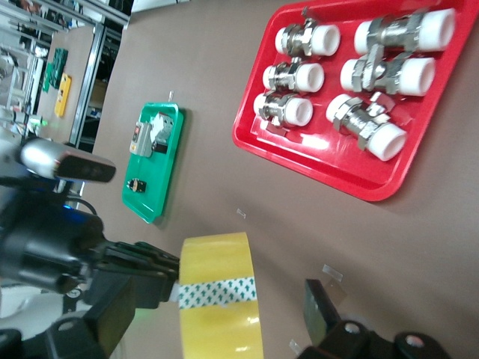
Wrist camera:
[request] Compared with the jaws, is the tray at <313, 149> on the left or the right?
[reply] right
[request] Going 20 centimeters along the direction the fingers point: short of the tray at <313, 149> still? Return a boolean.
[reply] True
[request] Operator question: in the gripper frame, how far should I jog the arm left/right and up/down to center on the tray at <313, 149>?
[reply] 12.5 centimeters right / 7.4 centimeters up
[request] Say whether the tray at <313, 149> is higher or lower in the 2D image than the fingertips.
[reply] Higher
